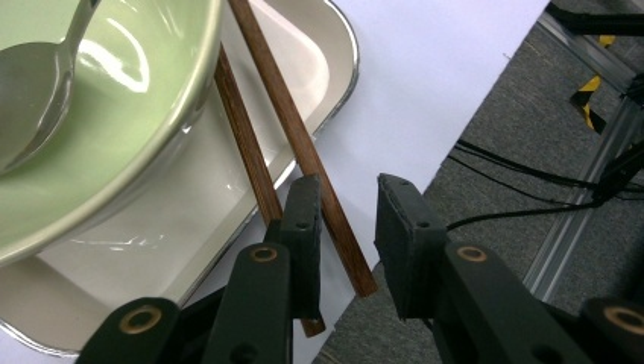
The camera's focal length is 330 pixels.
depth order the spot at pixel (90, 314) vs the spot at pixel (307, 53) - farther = The spot at pixel (307, 53).
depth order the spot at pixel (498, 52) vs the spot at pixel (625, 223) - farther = The spot at pixel (625, 223).
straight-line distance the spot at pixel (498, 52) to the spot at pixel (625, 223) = 108 centimetres.
